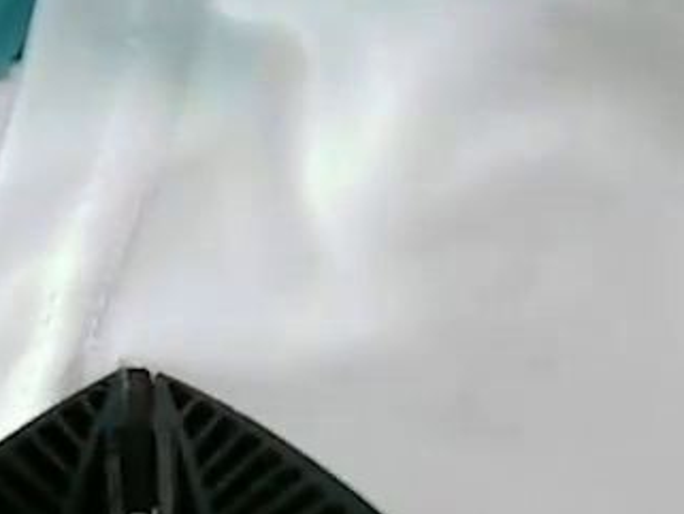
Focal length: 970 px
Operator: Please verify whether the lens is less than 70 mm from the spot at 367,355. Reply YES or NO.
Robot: NO
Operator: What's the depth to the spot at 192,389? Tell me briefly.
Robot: About 117 mm.
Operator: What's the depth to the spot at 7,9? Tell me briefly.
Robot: Roughly 119 mm.
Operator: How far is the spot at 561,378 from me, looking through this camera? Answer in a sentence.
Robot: The camera is 137 mm from the spot at 561,378.
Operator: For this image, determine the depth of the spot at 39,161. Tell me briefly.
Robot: Roughly 121 mm.
